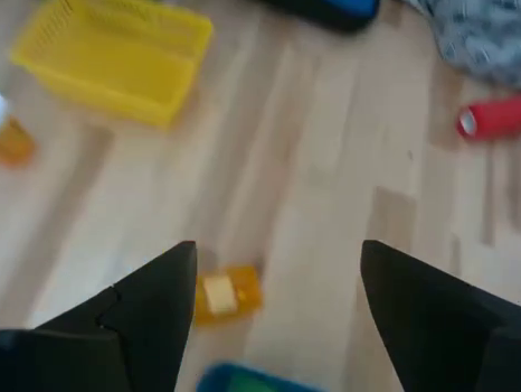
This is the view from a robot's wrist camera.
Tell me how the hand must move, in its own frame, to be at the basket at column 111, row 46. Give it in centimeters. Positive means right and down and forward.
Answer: [-16.9, -7.3, 33.7]
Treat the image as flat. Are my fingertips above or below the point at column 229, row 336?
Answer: above
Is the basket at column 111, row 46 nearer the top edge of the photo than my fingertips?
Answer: yes
